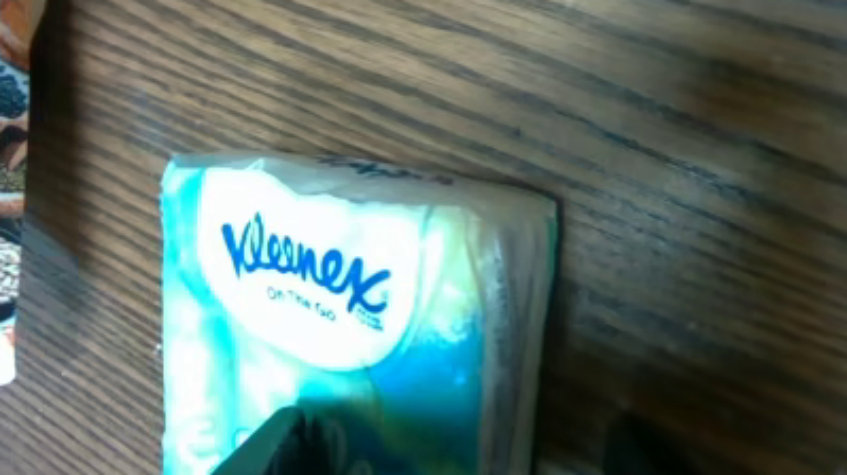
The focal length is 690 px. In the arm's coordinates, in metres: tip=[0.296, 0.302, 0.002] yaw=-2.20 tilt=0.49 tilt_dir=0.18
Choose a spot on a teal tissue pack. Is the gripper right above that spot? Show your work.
Teal tissue pack: at (361, 344)
Where the gripper would land: (478, 447)
Offset right in the image: about -0.011 m
Offset up in the image: about 0.017 m
Image right, in the arm's axes = (cos(yaw), sin(yaw)) = (cos(-2.20), sin(-2.20)) = (-0.589, -0.808)
Image up, in the arm's axes = (-sin(yaw), cos(yaw)) = (0.808, -0.589)
Move = offset right * image right + offset up * image up = -0.011 * (-0.589, -0.808) + 0.017 * (0.808, -0.589) = (0.020, -0.001) m
Target = tip + move = (0.296, 0.302) + (0.020, -0.001) = (0.316, 0.301) m
Distance to move = sqrt(0.020^2 + (-0.001)^2) = 0.02002 m
Lined up (within 0.02 m)? 0.02002 >= 0.02, so no
